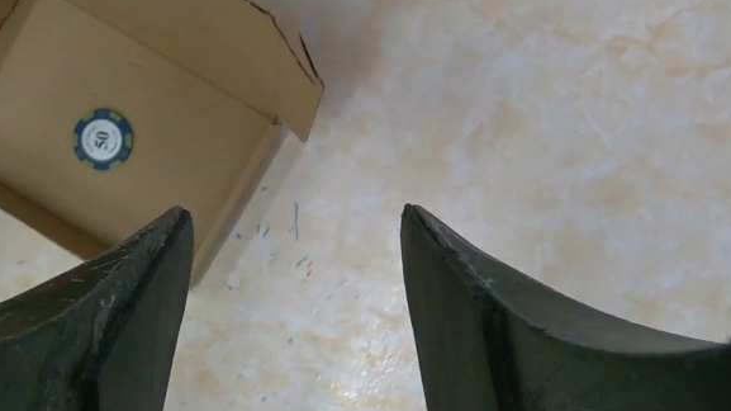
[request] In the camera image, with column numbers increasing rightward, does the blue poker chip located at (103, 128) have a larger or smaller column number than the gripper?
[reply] smaller
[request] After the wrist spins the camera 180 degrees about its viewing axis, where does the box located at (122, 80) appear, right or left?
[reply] right
